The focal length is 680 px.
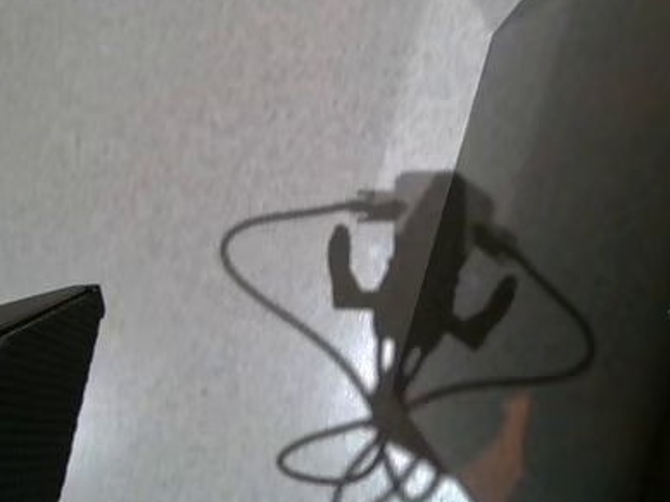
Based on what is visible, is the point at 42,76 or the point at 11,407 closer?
the point at 11,407

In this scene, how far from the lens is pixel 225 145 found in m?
0.480

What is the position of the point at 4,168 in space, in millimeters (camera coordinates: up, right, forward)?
(63, -252, 506)

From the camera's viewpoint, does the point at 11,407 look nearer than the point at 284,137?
Yes

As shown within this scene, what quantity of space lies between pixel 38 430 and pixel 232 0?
44.6cm

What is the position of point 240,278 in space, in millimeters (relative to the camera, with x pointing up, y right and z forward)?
(-20, -68, 485)

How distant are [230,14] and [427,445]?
0.339 meters

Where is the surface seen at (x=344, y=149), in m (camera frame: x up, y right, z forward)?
(0.072, 0.006, 0.478)

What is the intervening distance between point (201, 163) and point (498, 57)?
0.708 ft

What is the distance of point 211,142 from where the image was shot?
0.481m

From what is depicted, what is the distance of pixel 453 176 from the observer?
48.0 cm

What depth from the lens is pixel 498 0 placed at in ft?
1.529

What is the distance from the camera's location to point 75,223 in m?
0.494

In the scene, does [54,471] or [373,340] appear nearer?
[54,471]

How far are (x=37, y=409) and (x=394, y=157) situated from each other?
0.412 metres

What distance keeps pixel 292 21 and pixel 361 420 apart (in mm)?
288

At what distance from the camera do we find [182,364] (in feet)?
1.620

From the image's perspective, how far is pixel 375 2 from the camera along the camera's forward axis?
1.538 feet

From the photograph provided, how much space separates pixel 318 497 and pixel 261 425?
0.217 ft

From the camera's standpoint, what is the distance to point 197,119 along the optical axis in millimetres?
483

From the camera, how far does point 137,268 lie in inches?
19.22
